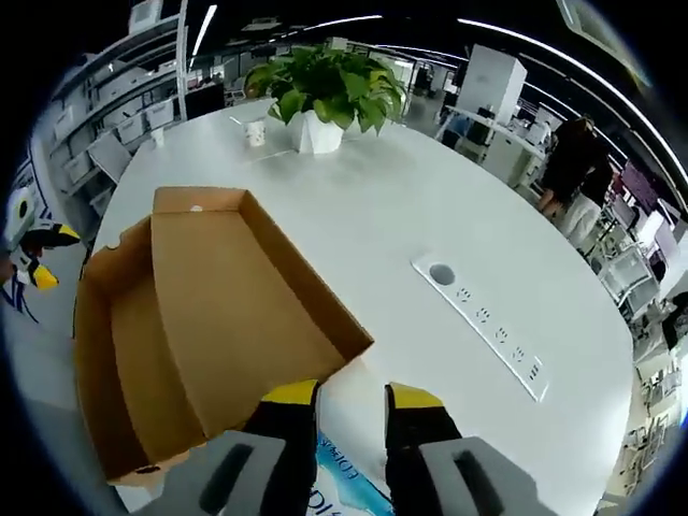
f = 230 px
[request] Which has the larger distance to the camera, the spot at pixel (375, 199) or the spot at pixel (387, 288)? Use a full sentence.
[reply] Of the spot at pixel (375, 199) and the spot at pixel (387, 288), the one with the larger depth is the spot at pixel (375, 199).
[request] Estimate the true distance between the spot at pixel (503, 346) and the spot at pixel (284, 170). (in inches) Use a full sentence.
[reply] Measured point to point, the spot at pixel (503, 346) and the spot at pixel (284, 170) are 21.2 inches apart.
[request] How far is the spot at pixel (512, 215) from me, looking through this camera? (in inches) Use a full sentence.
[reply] The picture puts the spot at pixel (512, 215) at a depth of 19.3 inches.
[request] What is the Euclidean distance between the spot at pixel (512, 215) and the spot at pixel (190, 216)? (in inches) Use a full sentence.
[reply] The estimated distance from the spot at pixel (190, 216) to the spot at pixel (512, 215) is 27.9 inches.
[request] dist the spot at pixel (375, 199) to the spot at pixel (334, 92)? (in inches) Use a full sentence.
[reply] From the spot at pixel (375, 199) to the spot at pixel (334, 92) it is 10.1 inches.
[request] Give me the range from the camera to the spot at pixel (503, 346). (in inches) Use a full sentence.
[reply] Measured from the camera, the spot at pixel (503, 346) is 10.2 inches away.
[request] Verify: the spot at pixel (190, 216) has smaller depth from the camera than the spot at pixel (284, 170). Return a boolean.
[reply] True
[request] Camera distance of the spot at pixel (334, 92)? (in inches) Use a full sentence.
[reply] From where the picture was taken, the spot at pixel (334, 92) is about 14.2 inches away.
